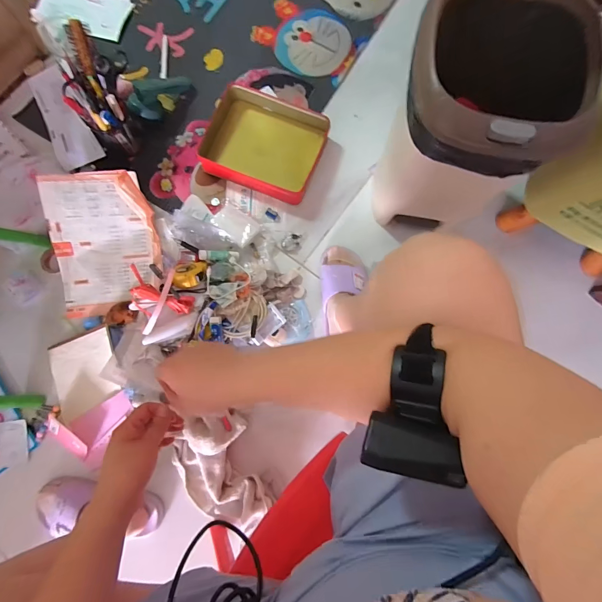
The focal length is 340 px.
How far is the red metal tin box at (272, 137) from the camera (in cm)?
76.2
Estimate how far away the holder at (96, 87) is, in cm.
69.0
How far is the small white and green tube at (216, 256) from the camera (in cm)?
71.0
